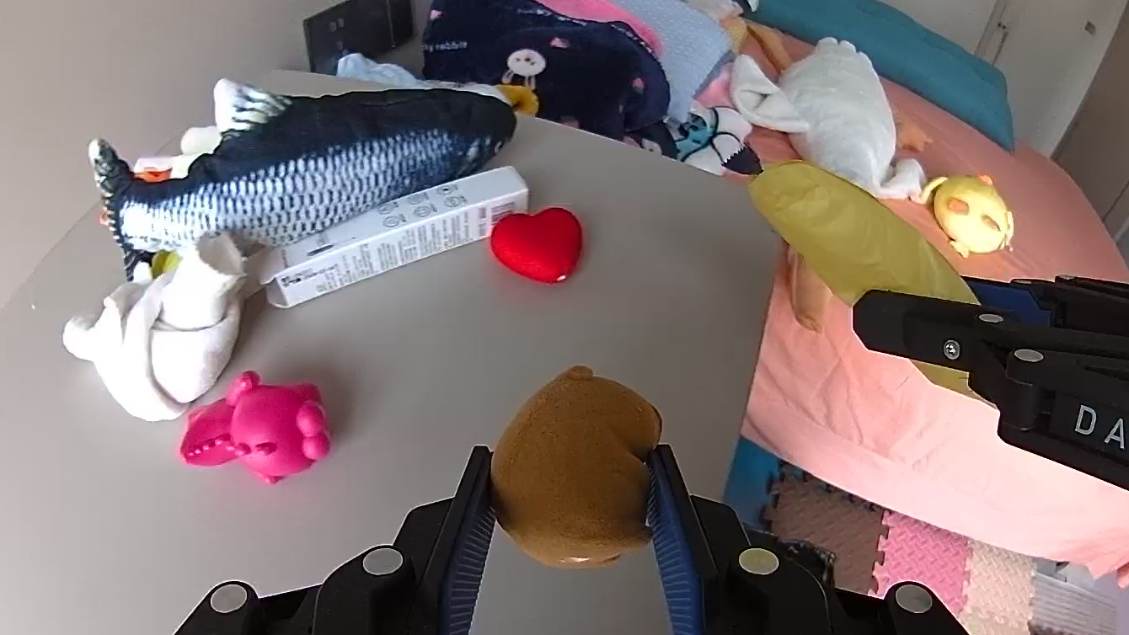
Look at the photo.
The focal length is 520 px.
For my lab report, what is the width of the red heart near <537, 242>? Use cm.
about 4.8 centimeters
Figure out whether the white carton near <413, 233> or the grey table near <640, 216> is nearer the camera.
the white carton
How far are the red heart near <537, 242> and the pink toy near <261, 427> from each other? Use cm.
about 15.5 centimeters
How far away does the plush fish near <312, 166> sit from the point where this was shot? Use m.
about 0.201 meters
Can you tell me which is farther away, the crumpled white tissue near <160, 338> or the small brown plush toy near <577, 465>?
the crumpled white tissue
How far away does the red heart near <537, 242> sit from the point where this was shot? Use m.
about 0.255 meters
